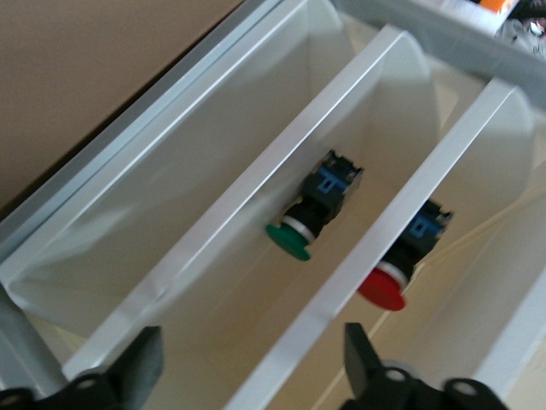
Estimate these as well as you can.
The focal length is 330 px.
- what is distance of the green-capped button at x=299, y=236 to the camera
Give it in cm.
= 23.1
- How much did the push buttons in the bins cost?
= I can't tell their price from the photo.
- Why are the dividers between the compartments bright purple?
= The dividers aren't purple; they are white or off-white.
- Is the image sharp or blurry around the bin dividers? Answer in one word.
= Blurry
